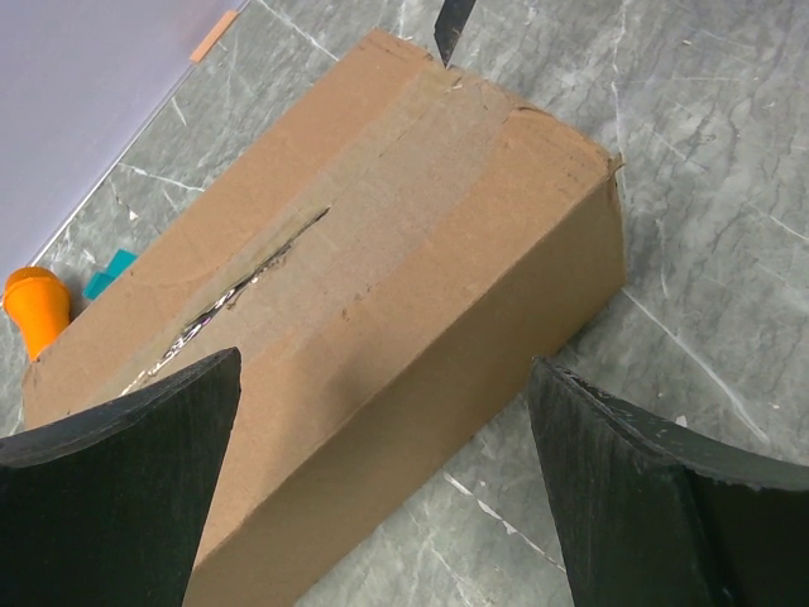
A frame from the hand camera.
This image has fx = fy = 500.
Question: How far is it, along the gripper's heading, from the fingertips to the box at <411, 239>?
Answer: approximately 2.5 inches

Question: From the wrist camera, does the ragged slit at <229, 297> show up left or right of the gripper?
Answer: left

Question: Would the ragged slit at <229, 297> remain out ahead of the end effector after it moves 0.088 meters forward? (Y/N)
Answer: N

